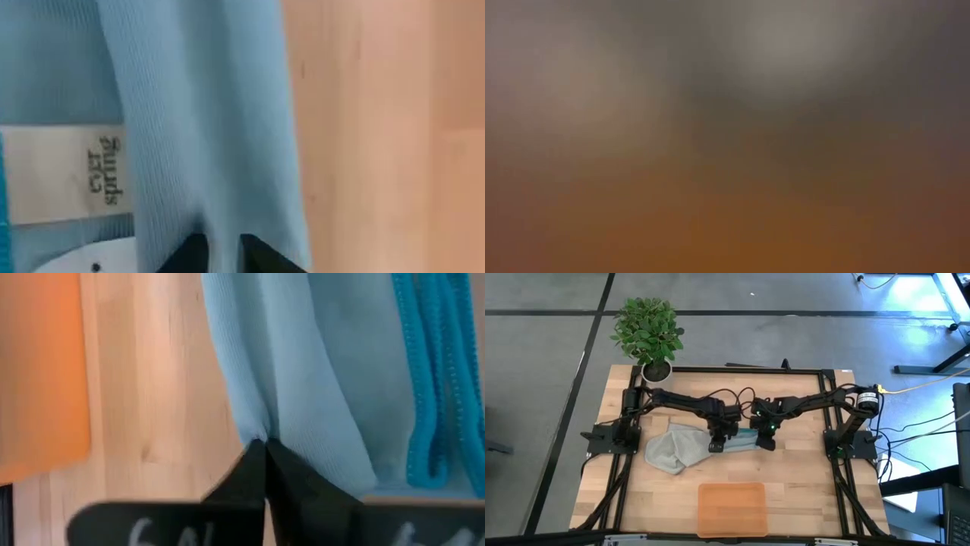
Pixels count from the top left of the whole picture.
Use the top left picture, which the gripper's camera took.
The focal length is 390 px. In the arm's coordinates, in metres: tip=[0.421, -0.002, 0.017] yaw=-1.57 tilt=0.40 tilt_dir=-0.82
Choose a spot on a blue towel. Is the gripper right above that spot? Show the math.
Blue towel: pixel (202, 207)
Going straight down, the gripper lands at: (198, 234)
Error right in the image ≈ -0.004 m
Error up in the image ≈ 0.012 m
Image right, in the arm's axes = (cos(yaw), sin(yaw)) = (cos(-1.57), sin(-1.57)) = (0.001, -1.000)
Image up, in the arm's axes = (-sin(yaw), cos(yaw)) = (1.000, 0.001)
Move = error right × image right + error up × image up = -0.004 × (0.001, -1.000) + 0.012 × (1.000, 0.001) = (0.012, 0.004) m
Goal = tip + move = (0.421, -0.002) + (0.012, 0.004) = (0.433, 0.002) m
Length of the move = √(0.012² + 0.004²) = 0.013 m
Lined up (within 0.02 m)? 0.013 < 0.02, so yes
